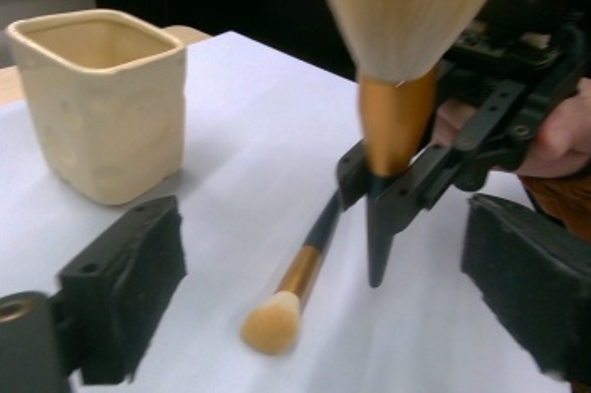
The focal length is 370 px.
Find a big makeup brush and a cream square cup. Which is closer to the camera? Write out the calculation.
Big makeup brush: pixel (271, 324), depth ≈ 20.3 cm
Cream square cup: pixel (131, 145), depth ≈ 23.7 cm
Comparison: 20.3 < 23.7
Answer: big makeup brush
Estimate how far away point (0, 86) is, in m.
0.379
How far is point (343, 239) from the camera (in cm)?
29.4
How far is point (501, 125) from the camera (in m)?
0.157
